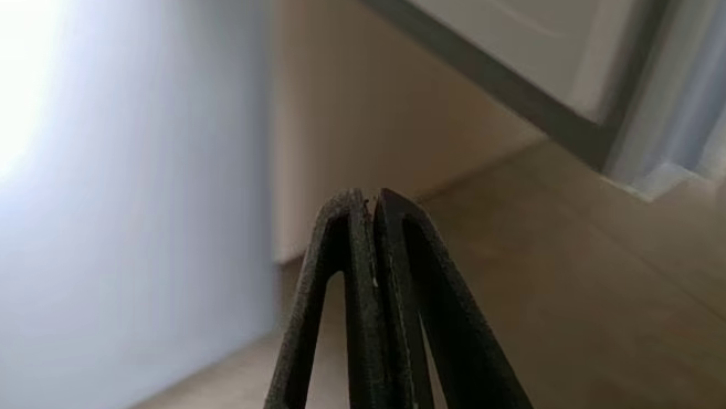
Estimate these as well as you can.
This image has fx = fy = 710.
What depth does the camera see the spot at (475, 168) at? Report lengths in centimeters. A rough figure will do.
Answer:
roughly 154 centimeters
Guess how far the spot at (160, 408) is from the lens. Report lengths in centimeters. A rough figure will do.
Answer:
roughly 117 centimeters
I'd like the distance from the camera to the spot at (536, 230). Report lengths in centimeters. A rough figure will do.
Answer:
roughly 153 centimeters
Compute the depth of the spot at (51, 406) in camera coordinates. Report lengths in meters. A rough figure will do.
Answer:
roughly 1.01 meters
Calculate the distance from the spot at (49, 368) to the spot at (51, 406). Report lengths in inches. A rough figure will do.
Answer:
roughly 3 inches
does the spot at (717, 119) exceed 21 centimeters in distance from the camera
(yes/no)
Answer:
yes
